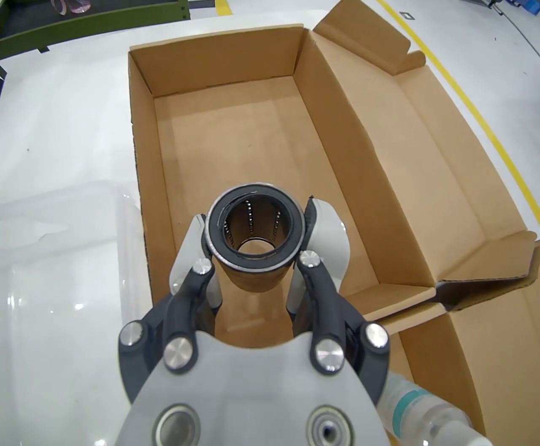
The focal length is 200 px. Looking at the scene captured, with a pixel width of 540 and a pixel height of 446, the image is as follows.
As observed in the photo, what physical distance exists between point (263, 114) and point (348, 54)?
5.64 inches

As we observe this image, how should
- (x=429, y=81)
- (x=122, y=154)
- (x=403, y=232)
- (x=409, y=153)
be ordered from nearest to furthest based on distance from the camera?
(x=403, y=232)
(x=409, y=153)
(x=122, y=154)
(x=429, y=81)

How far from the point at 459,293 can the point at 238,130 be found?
280 mm

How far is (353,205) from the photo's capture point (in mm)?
228

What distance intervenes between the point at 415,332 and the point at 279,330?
130mm

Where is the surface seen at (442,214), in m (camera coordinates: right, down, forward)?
(0.189, -0.001, 0.197)

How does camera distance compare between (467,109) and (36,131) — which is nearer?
(36,131)

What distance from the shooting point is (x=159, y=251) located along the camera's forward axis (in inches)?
6.73

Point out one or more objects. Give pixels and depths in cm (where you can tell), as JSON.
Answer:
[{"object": "bottle", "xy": [417, 409], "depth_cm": 11.1}, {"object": "metal linear bearing", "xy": [253, 277]}]

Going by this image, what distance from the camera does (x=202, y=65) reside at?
9.81 inches

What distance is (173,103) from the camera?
27.0 cm

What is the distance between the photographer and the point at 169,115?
0.264 meters

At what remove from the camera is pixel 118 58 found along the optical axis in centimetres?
29.8

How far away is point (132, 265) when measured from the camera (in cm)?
12.1

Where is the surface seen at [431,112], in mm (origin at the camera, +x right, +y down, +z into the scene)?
(279, -166, 305)

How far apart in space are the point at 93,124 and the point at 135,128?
0.138 m

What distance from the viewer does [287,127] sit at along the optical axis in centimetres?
26.7

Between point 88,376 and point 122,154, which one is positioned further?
point 122,154
